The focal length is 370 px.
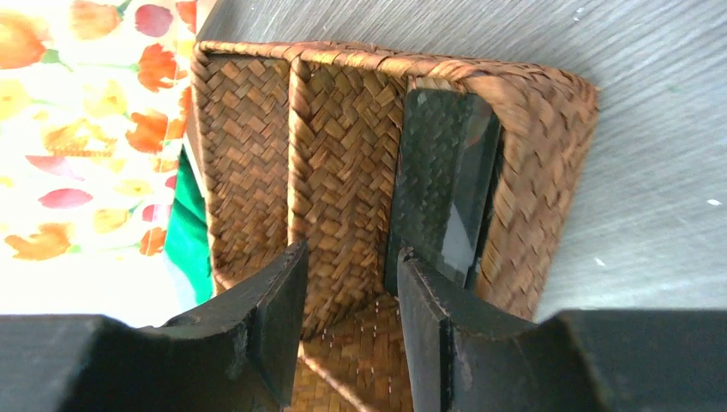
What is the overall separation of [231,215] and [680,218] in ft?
0.777

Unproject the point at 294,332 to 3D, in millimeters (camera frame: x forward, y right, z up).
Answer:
(118, -21, -39)

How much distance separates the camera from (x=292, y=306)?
0.113m

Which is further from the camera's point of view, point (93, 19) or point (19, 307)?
point (19, 307)

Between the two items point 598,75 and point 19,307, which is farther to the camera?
point 19,307

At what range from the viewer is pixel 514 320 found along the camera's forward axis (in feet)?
0.253

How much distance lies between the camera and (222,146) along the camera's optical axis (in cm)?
23.0

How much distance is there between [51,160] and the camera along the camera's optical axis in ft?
0.782

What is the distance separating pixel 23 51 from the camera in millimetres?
204

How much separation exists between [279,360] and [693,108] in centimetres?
16.3

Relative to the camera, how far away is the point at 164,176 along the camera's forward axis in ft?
0.973

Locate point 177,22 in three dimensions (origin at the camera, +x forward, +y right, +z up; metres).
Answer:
(0.250, -0.124, 0.128)

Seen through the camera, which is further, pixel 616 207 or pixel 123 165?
pixel 123 165

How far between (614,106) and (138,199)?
314 mm

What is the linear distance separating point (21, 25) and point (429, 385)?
0.269 meters

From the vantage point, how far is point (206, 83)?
0.210 meters

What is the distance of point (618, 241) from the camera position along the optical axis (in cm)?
15.6

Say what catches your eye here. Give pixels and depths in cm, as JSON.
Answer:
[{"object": "basket wall", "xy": [549, 154], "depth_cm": 12.1}, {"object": "dark card", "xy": [446, 189], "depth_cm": 19.1}]
